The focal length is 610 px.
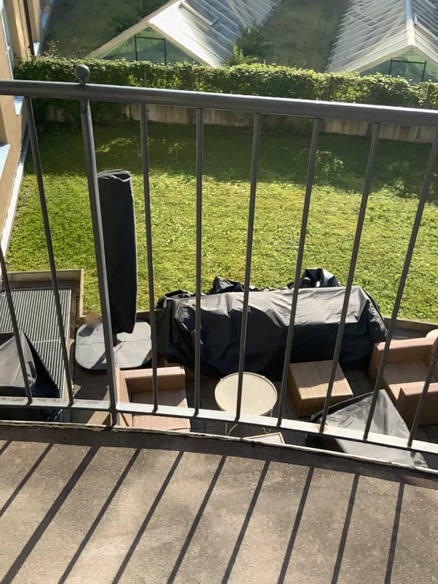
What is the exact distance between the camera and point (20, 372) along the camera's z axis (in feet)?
5.93

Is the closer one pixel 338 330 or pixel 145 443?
pixel 338 330

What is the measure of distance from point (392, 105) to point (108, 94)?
24.4 inches

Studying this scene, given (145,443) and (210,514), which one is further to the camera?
(145,443)

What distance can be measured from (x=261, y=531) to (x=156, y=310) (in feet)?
2.11

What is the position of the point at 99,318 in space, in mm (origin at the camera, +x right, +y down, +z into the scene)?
(-328, 73, 1678)

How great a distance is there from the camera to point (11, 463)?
174 cm

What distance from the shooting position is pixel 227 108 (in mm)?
1328

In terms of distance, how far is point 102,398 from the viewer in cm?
187

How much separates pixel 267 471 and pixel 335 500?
203 mm

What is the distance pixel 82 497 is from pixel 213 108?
1.07 metres

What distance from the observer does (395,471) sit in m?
1.74

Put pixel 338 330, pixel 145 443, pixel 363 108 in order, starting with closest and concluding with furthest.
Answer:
pixel 363 108
pixel 338 330
pixel 145 443

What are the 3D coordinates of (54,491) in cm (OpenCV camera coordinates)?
(-45, 55, 166)

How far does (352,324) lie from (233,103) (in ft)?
2.10

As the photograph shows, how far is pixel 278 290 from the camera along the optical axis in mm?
1673

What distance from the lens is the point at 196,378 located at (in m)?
1.81

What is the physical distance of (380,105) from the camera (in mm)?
1280

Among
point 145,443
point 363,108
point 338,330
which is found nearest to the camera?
point 363,108

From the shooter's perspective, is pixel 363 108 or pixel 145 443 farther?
pixel 145 443

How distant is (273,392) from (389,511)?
1.50 feet

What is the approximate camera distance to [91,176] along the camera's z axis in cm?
145

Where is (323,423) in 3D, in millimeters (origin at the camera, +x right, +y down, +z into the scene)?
(320, 402, 1851)
